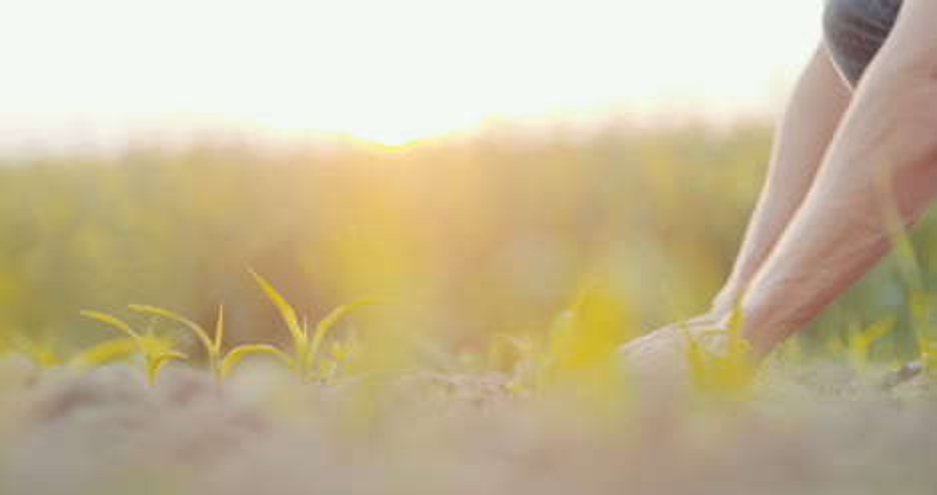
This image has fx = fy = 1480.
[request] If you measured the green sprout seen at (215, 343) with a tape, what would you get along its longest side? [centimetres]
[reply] 13 centimetres
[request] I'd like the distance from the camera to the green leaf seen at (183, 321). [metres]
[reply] 1.11 metres
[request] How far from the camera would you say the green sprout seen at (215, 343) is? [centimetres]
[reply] 118 centimetres
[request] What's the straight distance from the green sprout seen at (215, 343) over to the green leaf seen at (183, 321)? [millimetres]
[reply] 72 millimetres
